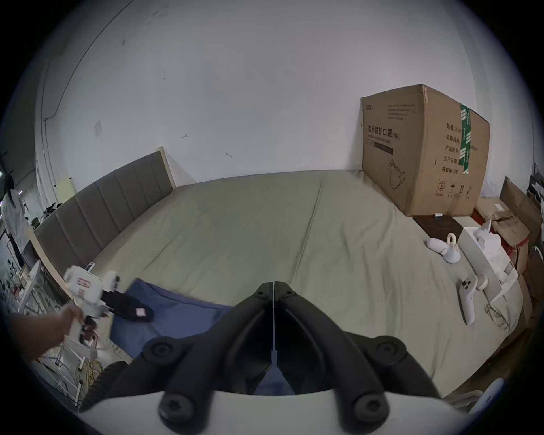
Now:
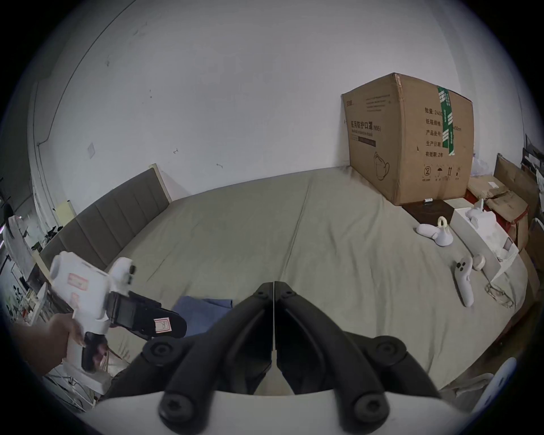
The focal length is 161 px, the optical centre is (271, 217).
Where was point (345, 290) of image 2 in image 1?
[357, 297]
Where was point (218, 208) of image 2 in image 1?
[224, 198]
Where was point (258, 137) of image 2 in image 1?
[273, 130]
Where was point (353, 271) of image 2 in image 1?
[365, 278]
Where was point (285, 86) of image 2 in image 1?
[305, 82]
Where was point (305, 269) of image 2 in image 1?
[317, 272]
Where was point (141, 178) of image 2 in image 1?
[146, 160]
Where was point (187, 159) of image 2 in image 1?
[196, 145]
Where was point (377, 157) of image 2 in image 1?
[392, 166]
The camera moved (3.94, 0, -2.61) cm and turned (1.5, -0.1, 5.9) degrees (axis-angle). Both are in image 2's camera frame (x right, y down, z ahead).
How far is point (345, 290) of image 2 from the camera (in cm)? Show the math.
Same point in image 1: (357, 297)
Lens distortion: too large to triangulate
Estimated depth ≈ 30.5 cm
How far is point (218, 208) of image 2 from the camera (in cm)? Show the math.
Same point in image 1: (224, 198)
Lens distortion: small
Without the rotation = (224, 198) rotated by (-1.5, 0.1, -5.9) degrees = (223, 207)
Disparity in x = 223 − 218 = 5 px, too small to triangulate
Estimated depth ≈ 84.0 cm
